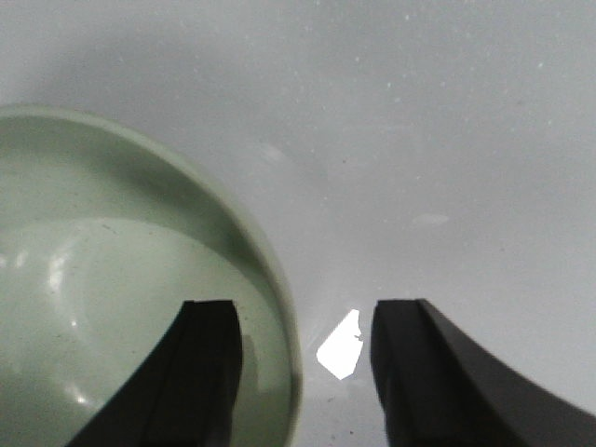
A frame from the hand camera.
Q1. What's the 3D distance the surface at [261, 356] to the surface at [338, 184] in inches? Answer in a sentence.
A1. The surface at [261, 356] and the surface at [338, 184] sit about 3 inches from each other.

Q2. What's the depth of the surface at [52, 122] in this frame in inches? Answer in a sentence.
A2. As far as I can tell, the surface at [52, 122] is 5 inches from the camera.

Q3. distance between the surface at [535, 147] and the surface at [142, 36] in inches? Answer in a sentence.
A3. The straight-line distance between the surface at [535, 147] and the surface at [142, 36] is 6 inches.

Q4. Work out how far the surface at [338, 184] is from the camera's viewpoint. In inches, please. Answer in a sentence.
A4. The range from the camera to the surface at [338, 184] is 7 inches.

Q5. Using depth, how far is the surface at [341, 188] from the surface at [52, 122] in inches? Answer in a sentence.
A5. Going straight from the surface at [341, 188] to the surface at [52, 122] covers 4 inches.

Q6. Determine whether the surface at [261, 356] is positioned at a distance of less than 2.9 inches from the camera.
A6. no

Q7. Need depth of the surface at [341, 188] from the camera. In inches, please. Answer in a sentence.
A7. As far as I can tell, the surface at [341, 188] is 7 inches from the camera.

